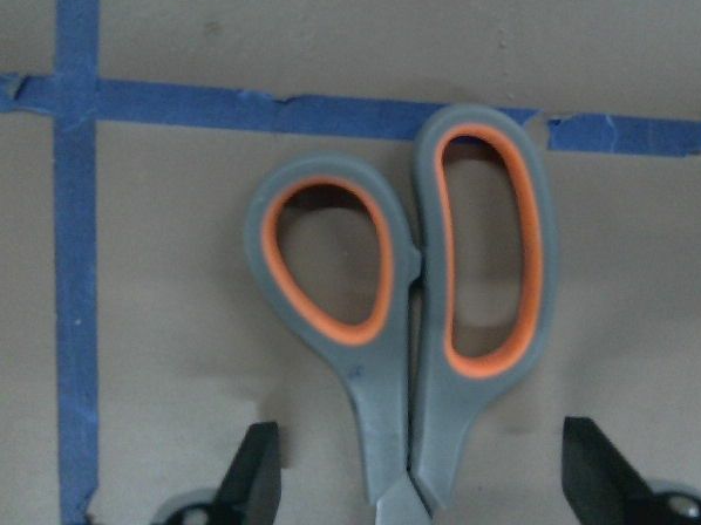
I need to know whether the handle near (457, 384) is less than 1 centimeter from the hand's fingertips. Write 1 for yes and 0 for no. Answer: 0
